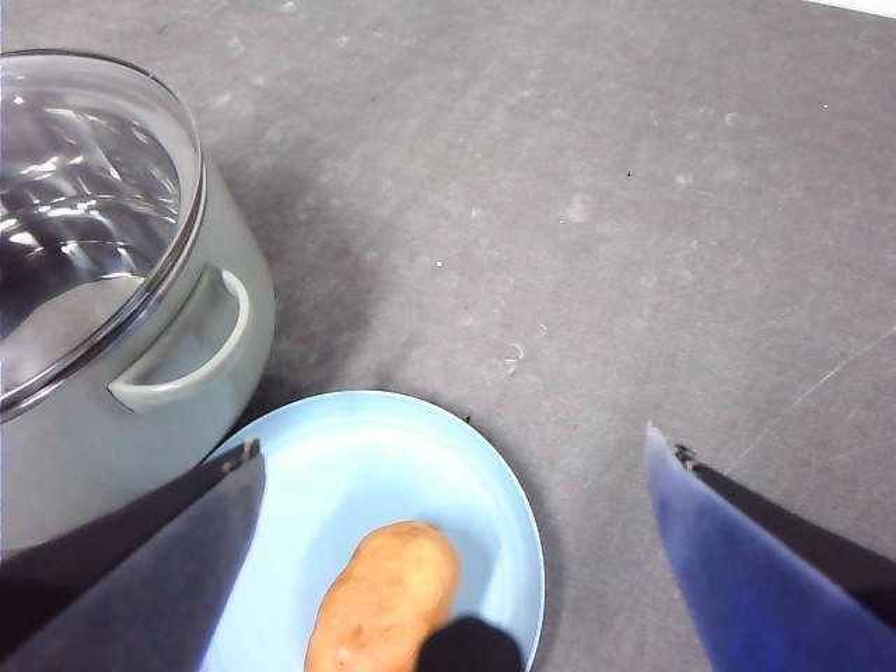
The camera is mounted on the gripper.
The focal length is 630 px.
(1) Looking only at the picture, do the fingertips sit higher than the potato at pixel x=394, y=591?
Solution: yes
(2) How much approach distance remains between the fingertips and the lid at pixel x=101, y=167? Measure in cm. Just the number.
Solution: 26.6
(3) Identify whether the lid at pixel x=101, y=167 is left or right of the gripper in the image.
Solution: left
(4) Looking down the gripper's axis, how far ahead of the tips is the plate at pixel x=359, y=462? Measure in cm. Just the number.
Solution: 20.1
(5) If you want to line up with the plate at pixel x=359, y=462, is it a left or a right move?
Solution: left
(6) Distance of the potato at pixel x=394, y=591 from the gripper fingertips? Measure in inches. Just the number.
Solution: 2.1
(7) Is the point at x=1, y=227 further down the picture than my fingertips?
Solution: no
